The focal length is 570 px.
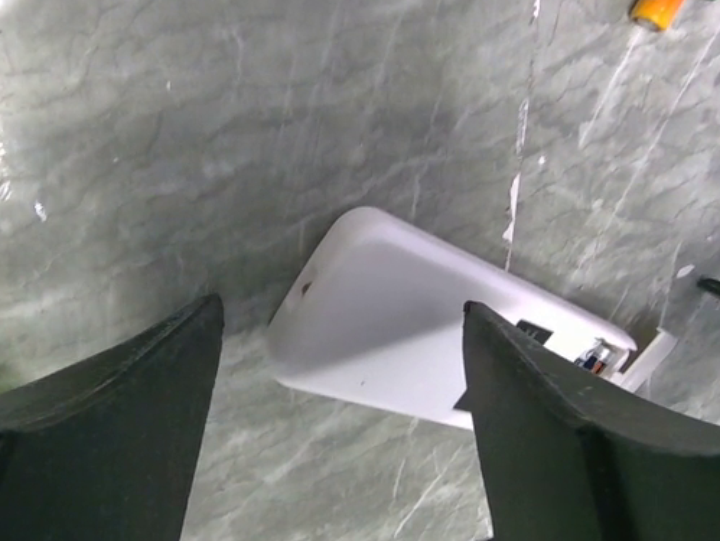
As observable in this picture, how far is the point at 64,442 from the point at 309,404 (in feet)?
0.39

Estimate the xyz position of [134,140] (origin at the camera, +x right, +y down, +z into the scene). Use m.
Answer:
(-0.050, -0.029, 0.124)

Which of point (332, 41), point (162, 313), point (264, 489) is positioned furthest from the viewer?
point (264, 489)

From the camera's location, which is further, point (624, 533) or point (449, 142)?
point (449, 142)

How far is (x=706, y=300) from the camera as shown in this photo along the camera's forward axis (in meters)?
0.24

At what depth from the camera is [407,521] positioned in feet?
0.79

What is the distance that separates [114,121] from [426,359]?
0.10 m

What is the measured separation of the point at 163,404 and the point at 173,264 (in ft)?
0.15

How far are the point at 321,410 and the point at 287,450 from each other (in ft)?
0.06

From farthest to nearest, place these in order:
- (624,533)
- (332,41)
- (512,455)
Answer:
(332,41), (512,455), (624,533)

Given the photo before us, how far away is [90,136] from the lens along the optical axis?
0.12m

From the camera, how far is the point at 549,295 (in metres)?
0.18

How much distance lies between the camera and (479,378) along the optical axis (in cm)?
13.0

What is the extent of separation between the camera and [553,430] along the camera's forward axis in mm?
81

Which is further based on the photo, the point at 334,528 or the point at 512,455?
the point at 334,528

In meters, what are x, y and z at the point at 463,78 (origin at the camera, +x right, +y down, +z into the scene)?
(0.027, -0.050, 0.144)

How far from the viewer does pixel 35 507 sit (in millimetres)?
66

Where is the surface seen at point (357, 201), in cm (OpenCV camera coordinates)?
(-0.1, -1.9, 15.2)

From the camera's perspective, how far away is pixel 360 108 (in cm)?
13.8

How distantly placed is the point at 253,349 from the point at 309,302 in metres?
0.03

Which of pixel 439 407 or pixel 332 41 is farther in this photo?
pixel 439 407

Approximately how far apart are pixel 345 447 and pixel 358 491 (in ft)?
0.09

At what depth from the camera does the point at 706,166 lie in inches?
7.60
